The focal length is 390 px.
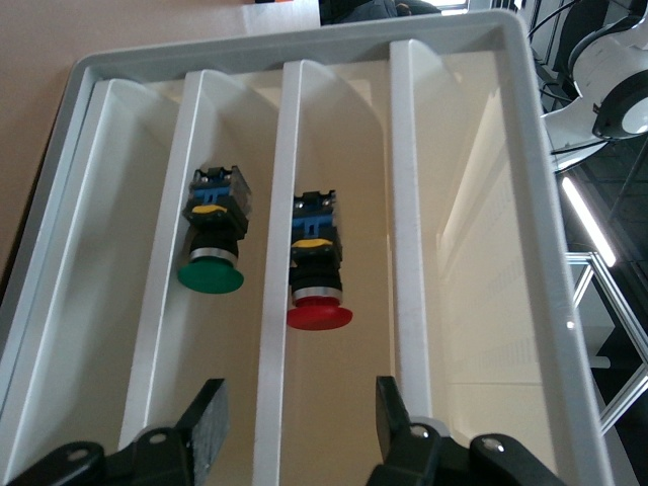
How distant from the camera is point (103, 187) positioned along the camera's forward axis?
0.844ft

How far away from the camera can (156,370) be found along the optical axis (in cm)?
20.2

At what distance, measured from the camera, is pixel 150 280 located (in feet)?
0.699

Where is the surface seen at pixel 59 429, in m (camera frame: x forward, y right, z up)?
(0.217, -0.149, -0.102)

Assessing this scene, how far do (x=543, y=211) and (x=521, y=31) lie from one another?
0.113 metres

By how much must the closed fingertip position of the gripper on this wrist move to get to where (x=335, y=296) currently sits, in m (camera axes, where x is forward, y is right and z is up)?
(0.054, 0.015, 0.035)

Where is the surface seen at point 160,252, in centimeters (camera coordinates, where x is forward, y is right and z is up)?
(21.8, -9.3, -0.3)

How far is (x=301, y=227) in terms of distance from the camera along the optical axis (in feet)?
0.749

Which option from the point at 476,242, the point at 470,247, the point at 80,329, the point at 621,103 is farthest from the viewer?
the point at 621,103

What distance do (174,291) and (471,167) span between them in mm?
248

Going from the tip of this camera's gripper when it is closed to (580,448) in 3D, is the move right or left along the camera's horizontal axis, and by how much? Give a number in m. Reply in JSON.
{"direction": "right", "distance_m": 0.108}

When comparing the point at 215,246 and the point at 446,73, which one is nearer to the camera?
the point at 215,246

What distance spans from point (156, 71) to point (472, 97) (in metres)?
0.216

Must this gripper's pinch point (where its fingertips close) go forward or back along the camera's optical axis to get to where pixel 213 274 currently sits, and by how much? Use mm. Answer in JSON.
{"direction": "forward", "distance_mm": 67}

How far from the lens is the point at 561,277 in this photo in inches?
6.81

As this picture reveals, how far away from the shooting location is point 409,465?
9.4 cm

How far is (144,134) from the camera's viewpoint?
0.293m

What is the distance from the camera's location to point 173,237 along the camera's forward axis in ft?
0.724

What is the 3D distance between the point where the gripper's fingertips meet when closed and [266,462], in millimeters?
36

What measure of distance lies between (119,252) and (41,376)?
0.290 ft

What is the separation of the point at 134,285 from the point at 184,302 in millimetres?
75

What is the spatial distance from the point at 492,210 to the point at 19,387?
299 mm

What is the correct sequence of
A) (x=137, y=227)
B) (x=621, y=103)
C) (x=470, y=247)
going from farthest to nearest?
(x=621, y=103) → (x=470, y=247) → (x=137, y=227)

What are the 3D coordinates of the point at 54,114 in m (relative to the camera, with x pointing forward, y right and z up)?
(0.249, -0.175, 0.085)

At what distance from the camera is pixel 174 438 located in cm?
11.2

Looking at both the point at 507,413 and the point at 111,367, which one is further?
the point at 111,367

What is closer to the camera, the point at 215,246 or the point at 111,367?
the point at 215,246
